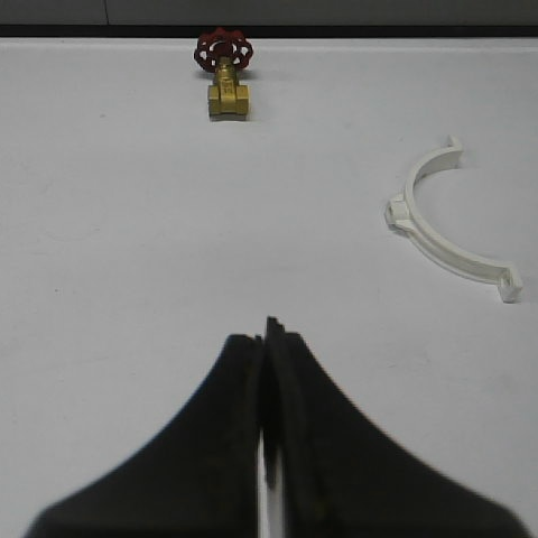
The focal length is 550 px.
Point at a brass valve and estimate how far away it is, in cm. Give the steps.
Location: (222, 53)
Opposite edges: (223, 29), (223, 113)
Span in the image = 113 - 29 = 84 px
Actual span ≈ 7.3 cm
Distance from the camera = focal length · actual span / span in the image = 550 · 7.3 / 84 = 47.8 cm
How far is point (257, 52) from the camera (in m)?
0.547
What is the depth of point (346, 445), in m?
0.076
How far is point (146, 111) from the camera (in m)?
0.481
